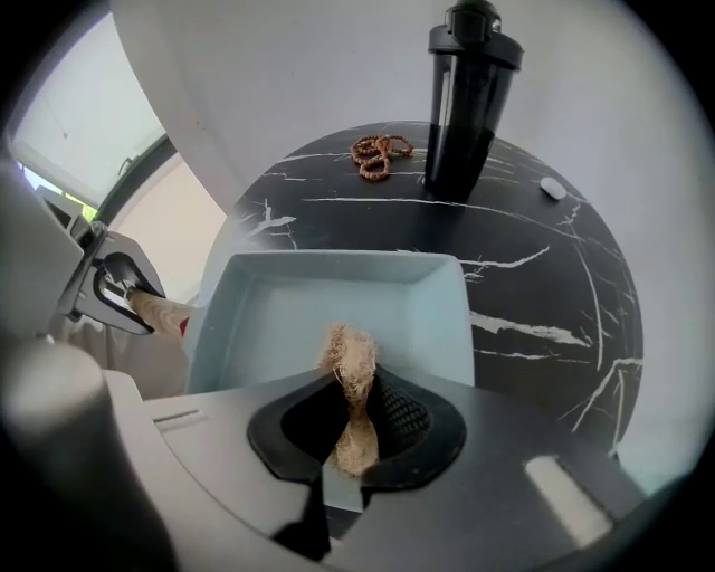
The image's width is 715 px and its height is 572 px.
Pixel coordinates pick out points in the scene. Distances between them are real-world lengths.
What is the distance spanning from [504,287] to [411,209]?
133mm

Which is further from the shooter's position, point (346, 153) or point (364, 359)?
point (346, 153)

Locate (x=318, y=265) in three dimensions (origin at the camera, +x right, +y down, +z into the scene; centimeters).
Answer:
(-3.3, -1.4, 13.8)

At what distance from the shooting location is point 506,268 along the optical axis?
5.56 inches

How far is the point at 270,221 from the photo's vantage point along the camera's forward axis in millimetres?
211

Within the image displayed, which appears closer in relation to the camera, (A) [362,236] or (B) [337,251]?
(B) [337,251]

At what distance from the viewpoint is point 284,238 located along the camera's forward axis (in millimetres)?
192

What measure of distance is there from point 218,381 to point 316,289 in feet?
0.418

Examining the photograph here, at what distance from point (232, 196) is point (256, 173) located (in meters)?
0.114

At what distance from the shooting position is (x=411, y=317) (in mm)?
130

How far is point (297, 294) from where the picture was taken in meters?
0.150

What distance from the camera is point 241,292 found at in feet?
0.495

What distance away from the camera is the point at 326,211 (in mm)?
204

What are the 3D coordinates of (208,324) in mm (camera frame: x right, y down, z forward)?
(-131, 37, 116)

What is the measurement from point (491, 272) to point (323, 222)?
19.1 centimetres

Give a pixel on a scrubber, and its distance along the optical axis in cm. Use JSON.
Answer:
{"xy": [352, 358], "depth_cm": 9.8}

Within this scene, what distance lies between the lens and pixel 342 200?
21.1 centimetres

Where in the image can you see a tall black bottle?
[469, 101]

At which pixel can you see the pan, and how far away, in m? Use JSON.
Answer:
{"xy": [335, 313], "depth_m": 0.139}

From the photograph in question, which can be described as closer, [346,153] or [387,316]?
[387,316]
